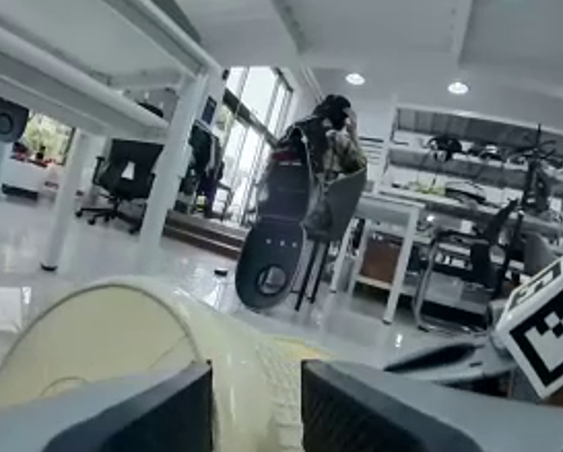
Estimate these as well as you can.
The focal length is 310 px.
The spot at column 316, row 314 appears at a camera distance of 167 centimetres.
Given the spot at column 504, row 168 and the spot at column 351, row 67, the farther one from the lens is the spot at column 351, row 67.
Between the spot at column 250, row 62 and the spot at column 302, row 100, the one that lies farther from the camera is the spot at column 302, row 100.
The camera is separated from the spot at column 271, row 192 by 156 centimetres.
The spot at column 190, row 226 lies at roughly 379 centimetres from the camera.
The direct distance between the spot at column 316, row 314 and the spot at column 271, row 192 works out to 70 centimetres.
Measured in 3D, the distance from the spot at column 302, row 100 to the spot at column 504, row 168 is 413 centimetres.
